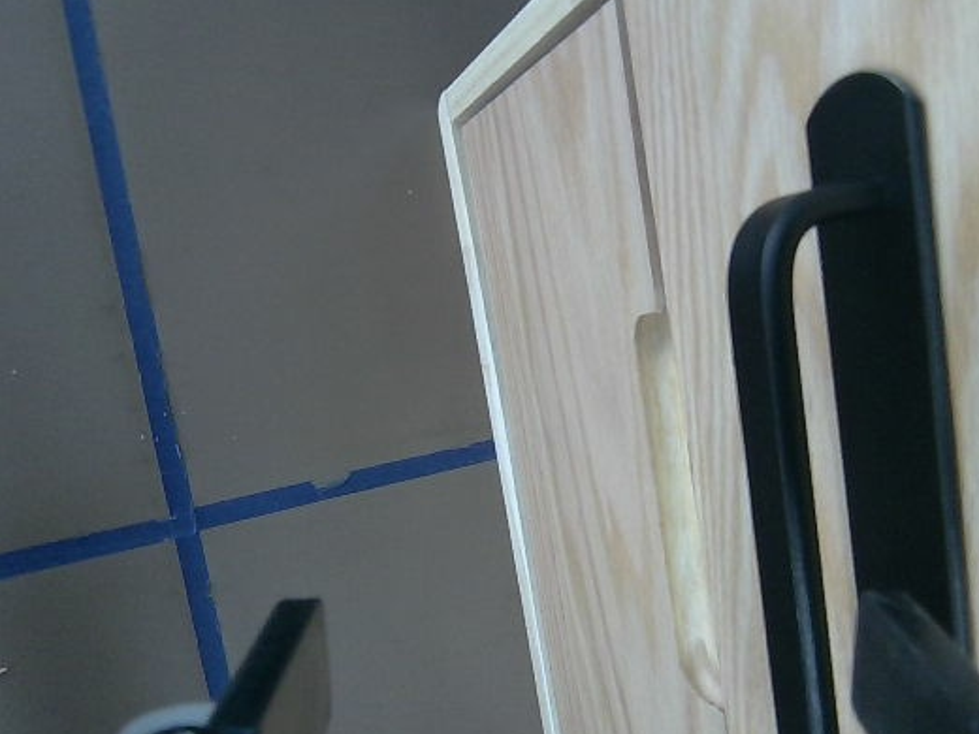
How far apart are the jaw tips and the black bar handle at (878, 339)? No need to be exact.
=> approx. 8 centimetres
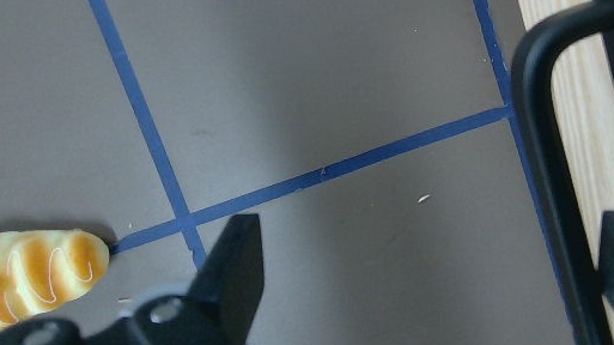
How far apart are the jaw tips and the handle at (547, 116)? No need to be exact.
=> approx. 5 centimetres
